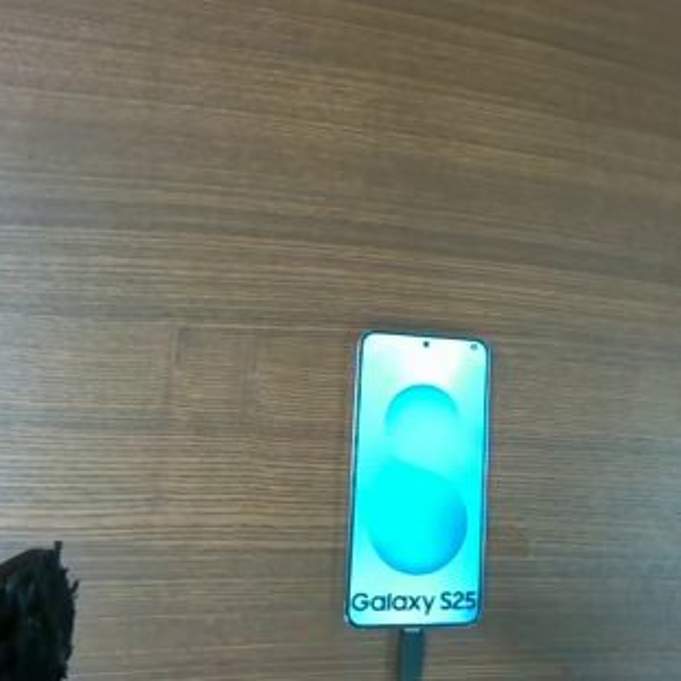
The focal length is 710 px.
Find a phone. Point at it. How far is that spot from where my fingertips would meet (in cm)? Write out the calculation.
Where the fingertips would meet: at (408, 592), depth ≈ 9.5 cm
Phone: at (417, 539), depth ≈ 35.6 cm
Forward = object depth - fingertip depth = 35.6 - 9.5 = 26.1 cm
Right of the fingertips ≈ 0.2 cm
Down from the fingertips ≈ 6.6 cm
Distance = √(forward² + right² + down²) = √(26.1² + 0.2² + 6.6²) = 26.9 cm
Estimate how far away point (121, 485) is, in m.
0.329
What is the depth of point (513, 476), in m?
0.383
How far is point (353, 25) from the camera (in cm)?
39.0
